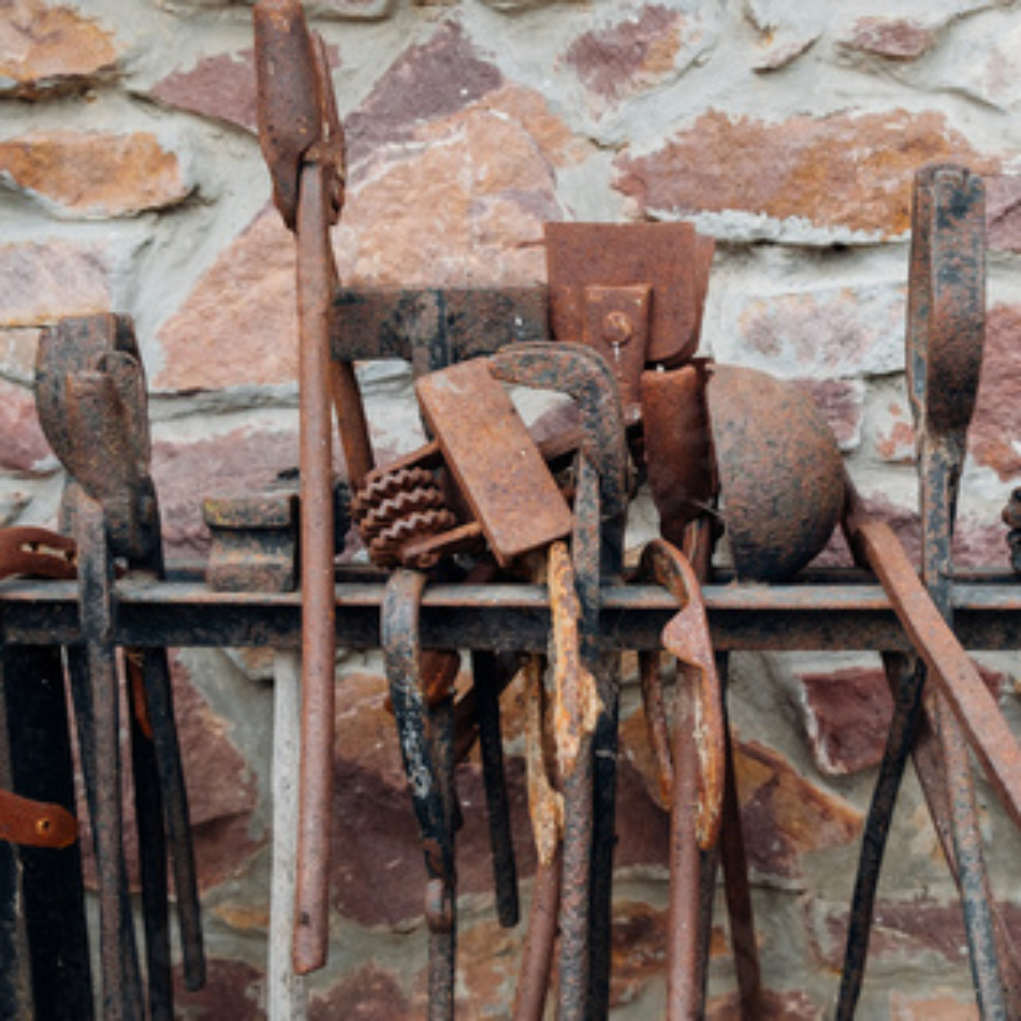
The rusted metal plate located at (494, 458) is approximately 44 millimeters in width.
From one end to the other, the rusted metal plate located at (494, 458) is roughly 103 millimeters.
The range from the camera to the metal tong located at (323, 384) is 998 millimeters.
